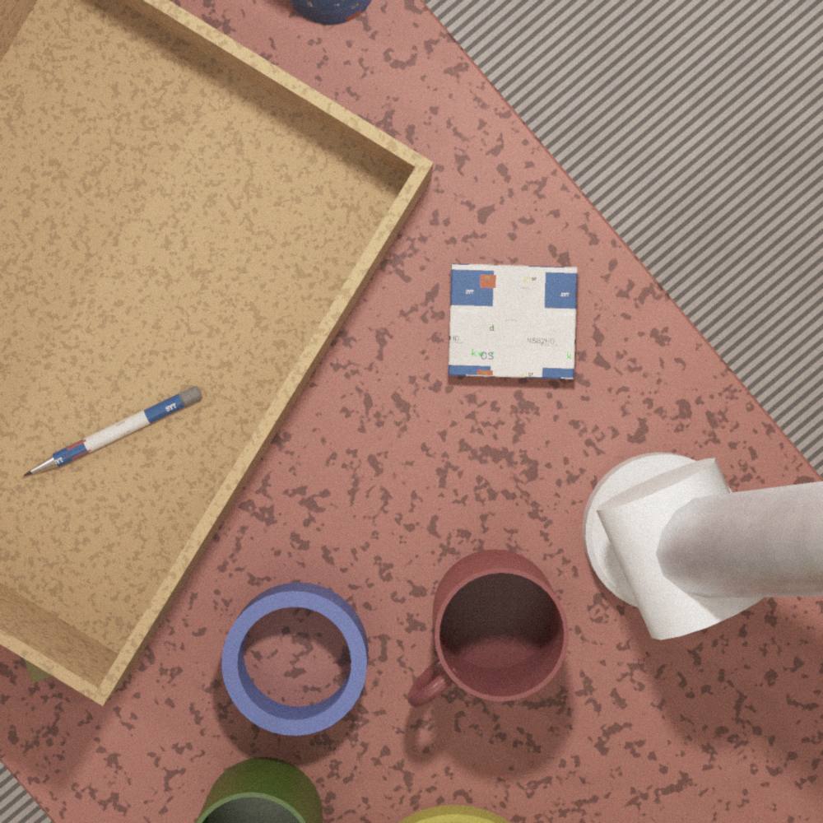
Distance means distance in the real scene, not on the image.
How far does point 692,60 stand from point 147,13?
0.836 meters

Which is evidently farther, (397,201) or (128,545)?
(128,545)

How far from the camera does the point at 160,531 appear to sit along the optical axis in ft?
4.442

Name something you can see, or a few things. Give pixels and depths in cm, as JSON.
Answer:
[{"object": "pen", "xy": [119, 430], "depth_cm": 134.1}]

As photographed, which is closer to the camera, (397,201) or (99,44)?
(397,201)

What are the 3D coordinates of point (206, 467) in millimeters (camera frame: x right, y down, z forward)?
(-141, 38, 1352)

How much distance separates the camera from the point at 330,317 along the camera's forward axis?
4.040 feet

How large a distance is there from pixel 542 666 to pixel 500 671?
60 millimetres

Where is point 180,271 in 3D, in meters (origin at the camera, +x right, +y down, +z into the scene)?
(-0.158, -0.096, 1.347)

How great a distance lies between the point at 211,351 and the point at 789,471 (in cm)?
40.7

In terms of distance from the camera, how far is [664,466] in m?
1.320

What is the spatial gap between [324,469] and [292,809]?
236 millimetres

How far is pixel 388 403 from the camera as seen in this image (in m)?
1.354

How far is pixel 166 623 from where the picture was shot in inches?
53.52

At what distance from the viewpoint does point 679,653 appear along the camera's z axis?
4.462 ft

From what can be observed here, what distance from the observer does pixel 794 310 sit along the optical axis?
200.8cm

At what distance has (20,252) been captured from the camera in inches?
53.02
